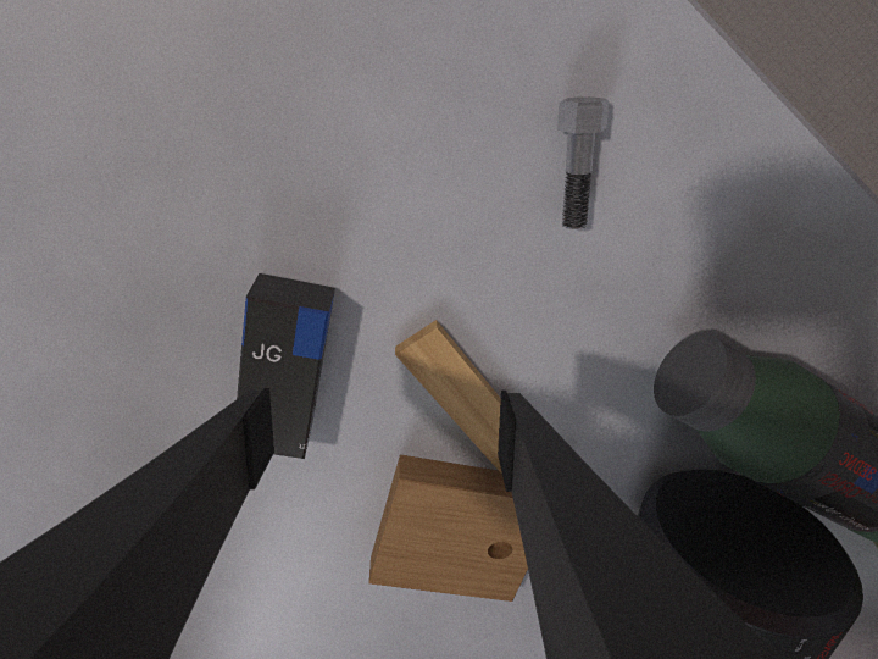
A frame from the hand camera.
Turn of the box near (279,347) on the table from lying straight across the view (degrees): 76
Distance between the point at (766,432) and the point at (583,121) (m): 0.113
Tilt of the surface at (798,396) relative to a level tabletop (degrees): 55
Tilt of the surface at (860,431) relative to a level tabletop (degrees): 48
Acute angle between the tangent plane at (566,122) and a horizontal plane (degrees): 60
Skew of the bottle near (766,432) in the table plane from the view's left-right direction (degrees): 31
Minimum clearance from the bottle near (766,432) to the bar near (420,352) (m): 0.049
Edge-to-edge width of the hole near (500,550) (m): 0.011
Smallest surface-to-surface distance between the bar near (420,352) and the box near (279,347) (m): 0.024
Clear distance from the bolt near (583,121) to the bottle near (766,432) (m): 0.056
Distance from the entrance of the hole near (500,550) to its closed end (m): 0.007
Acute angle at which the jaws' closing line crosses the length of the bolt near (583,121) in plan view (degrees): 87
